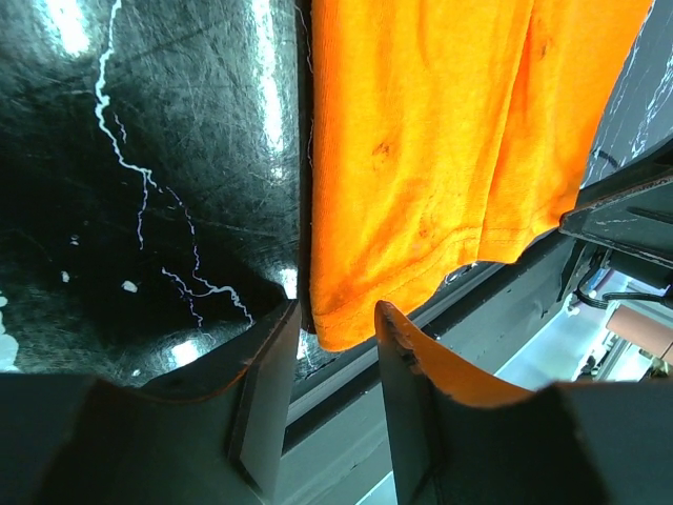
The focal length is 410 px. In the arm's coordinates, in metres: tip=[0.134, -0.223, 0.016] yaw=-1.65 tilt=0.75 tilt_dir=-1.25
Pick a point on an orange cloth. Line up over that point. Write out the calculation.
Orange cloth: pixel (459, 107)
Where the gripper would land: (323, 302)
Offset right in the picture: about 0.067 m
Offset up in the picture: about 0.059 m
Picture right, in the arm's axes = (cos(yaw), sin(yaw)) = (cos(-1.65), sin(-1.65)) = (-0.079, -0.997)
Picture up, in the arm's axes = (-sin(yaw), cos(yaw)) = (0.997, -0.079)
Move = offset right * picture right + offset up * picture up = 0.067 * (-0.079, -0.997) + 0.059 * (0.997, -0.079) = (0.054, -0.071) m
Goal = tip + move = (0.134, -0.223) + (0.054, -0.071) = (0.188, -0.294) m
Distance to move = sqrt(0.054^2 + (-0.071)^2) = 0.089 m
Lined up to begin with (within 0.02 m)? 0.089 >= 0.02, so no
